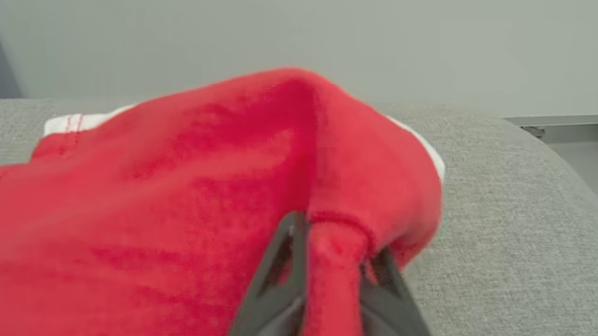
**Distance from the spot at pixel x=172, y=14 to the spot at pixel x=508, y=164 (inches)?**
16.2 inches

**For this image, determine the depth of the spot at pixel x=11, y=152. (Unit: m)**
0.183 meters

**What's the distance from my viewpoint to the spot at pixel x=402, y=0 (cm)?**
55.4 centimeters

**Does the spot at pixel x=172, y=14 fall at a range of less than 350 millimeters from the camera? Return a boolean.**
False

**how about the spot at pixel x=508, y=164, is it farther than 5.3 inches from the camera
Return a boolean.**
True

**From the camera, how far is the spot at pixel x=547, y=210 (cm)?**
21.3 centimeters

